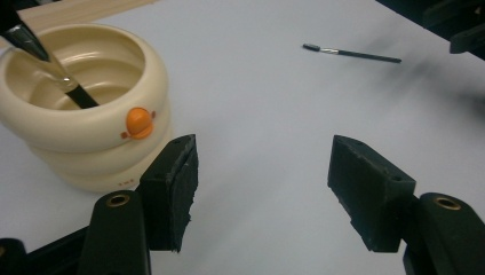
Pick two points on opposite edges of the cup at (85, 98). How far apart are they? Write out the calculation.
Real span ≈ 12.3 cm
Edge pixels: (85, 24), (85, 189)
Span in the image = 189 − 24 = 165 px
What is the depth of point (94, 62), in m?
0.197
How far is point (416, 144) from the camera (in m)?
0.314
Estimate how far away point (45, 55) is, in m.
0.156
